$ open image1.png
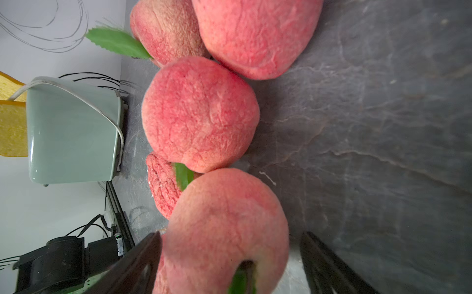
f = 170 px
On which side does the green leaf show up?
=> left
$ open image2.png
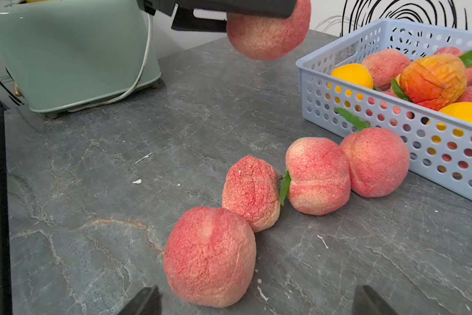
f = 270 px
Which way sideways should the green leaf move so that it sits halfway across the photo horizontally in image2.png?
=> left
